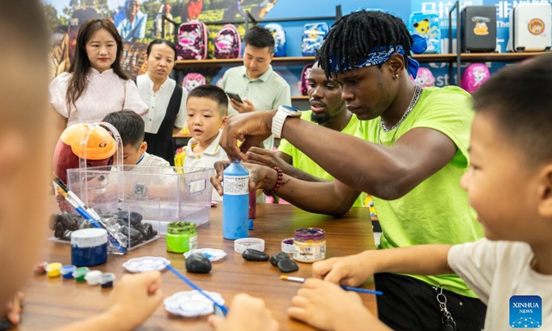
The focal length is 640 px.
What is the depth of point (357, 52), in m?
1.561
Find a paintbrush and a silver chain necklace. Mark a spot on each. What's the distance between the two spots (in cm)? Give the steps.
Paintbrush: pixel (342, 286), depth ≈ 114.6 cm
Silver chain necklace: pixel (404, 115), depth ≈ 162.7 cm
Difference in the image plane ≈ 40.4 cm
Depth difference = 162.7 - 114.6 = 48.1 cm
Distance = √(difference in the image plane² + depth difference²) = √(40.4² + 48.1²) = 62.8 cm
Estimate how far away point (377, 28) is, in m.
1.599
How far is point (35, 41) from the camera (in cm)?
78.3
